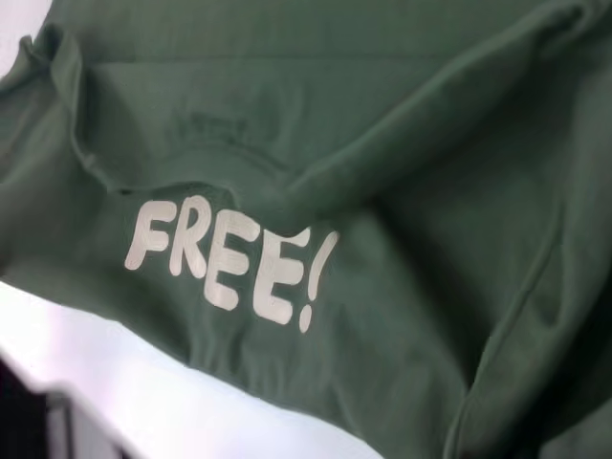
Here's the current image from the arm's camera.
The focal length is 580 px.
The image puts the spot at pixel 140,135 at a depth of sixteen inches.
The z-distance from the camera to the spot at pixel 144,233 is sixteen inches.
Seen from the camera, the spot at pixel 112,78 lies at a depth of eighteen inches.
Checking the spot at pixel 129,409 against the spot at pixel 76,112, the one with less depth is the spot at pixel 129,409.
The distance from the camera to the spot at pixel 43,357 comes out to eighteen inches.
In camera coordinates, the spot at pixel 163,188 has a depth of fifteen inches.
Taking depth into account, the spot at pixel 112,78 and the spot at pixel 129,409 are ten inches apart.
